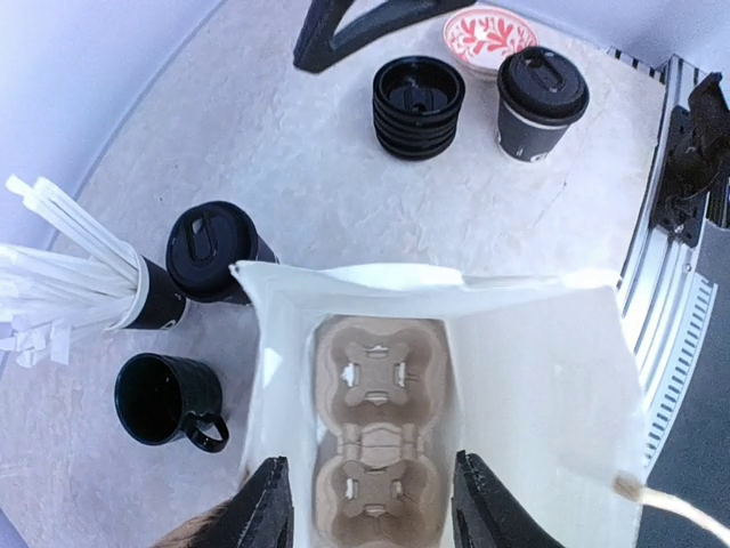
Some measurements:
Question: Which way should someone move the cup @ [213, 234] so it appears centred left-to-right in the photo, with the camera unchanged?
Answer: right

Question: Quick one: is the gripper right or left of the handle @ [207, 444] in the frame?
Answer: right

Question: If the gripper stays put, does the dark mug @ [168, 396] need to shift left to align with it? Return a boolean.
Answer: false

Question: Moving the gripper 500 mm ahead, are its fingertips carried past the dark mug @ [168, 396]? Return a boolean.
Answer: true

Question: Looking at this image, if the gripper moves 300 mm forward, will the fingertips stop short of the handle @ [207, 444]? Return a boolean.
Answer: false

